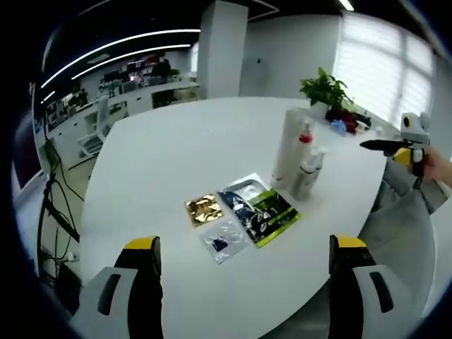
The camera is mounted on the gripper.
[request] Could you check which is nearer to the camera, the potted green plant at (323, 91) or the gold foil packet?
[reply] gold foil packet
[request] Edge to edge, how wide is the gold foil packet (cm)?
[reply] 6.4
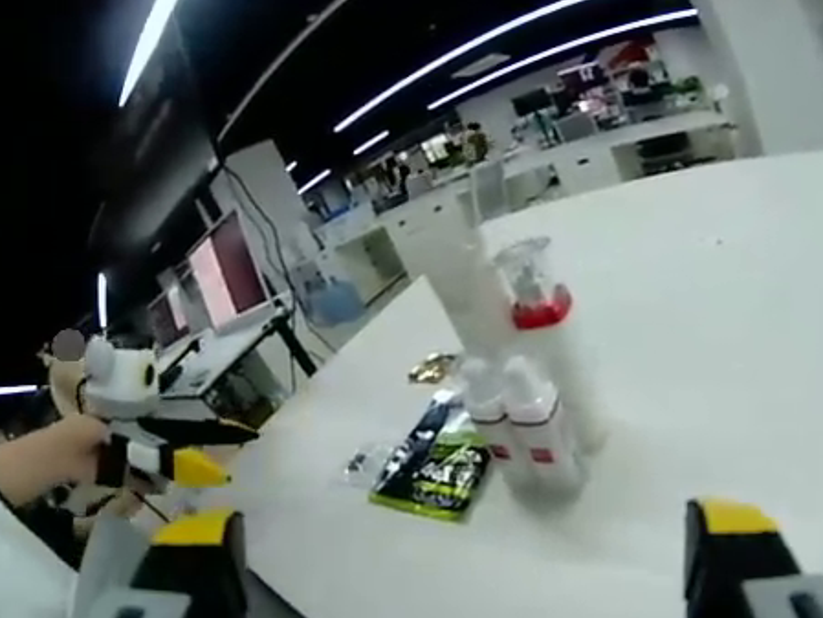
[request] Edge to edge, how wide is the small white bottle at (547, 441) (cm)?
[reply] 3.4
